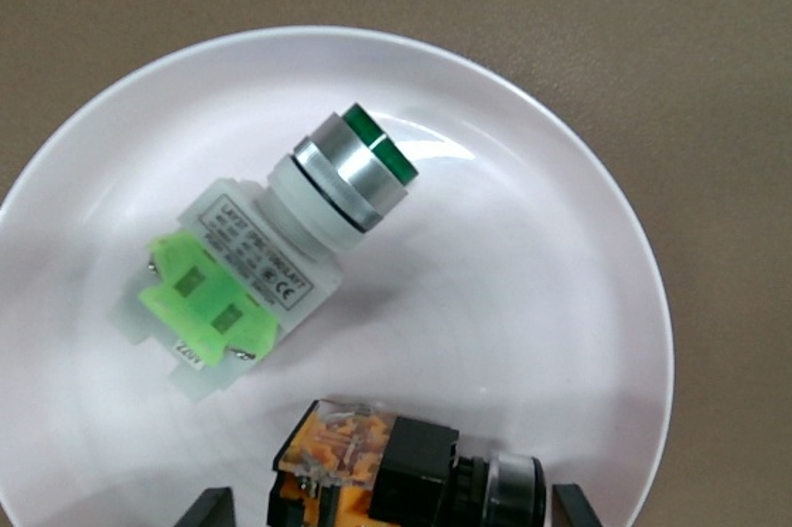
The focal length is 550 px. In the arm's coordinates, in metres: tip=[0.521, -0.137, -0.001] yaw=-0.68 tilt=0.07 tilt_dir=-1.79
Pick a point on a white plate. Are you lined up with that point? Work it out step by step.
White plate: pixel (499, 310)
Going straight down, the gripper lands at: (392, 496)
Error right in the image ≈ 0.032 m
Error up in the image ≈ 0.056 m
Image right, in the arm's axes = (cos(yaw), sin(yaw)) = (cos(-0.68), sin(-0.68)) = (0.778, -0.629)
Image up, in the arm's axes = (-sin(yaw), cos(yaw)) = (0.629, 0.778)
Move = error right * image right + error up * image up = 0.032 * (0.778, -0.629) + 0.056 * (0.629, 0.778) = (0.060, 0.023) m
Target = tip + move = (0.521, -0.137) + (0.060, 0.023) = (0.581, -0.114) m
Length of the move = sqrt(0.060^2 + 0.023^2) = 0.064 m
Lined up (within 0.02 m)? 0.064 >= 0.02, so no
